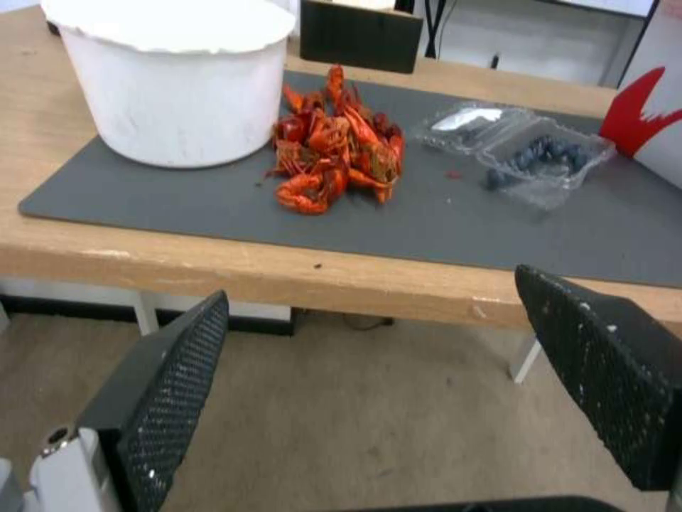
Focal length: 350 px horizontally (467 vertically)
* **direct distance the surface at (40, 249)–the surface at (641, 70) (cm):** 72
* **direct distance the surface at (511, 363)–the surface at (658, 200) (cm):** 93
* **direct distance the surface at (403, 182)–the surface at (337, 387) (cm):** 82
* **the surface at (641, 70) depth value (cm):** 49
* **camera-to-surface at (40, 249) distance (cm):** 24
